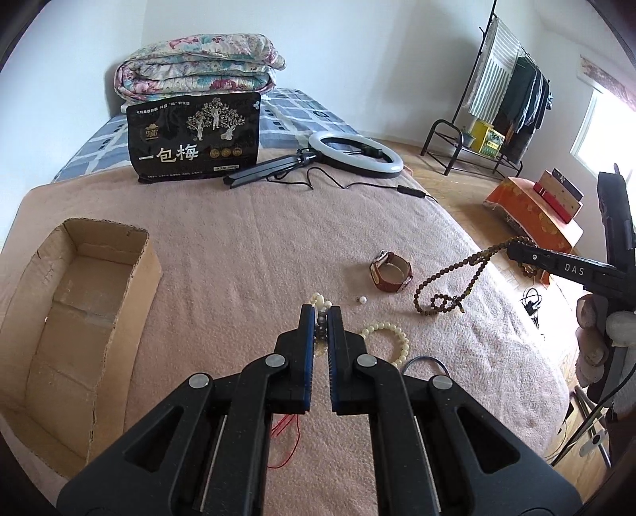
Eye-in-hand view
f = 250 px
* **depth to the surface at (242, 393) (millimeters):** 61
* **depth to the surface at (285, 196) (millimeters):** 403
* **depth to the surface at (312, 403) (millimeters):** 191
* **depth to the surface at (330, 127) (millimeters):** 805
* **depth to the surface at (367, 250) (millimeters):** 349
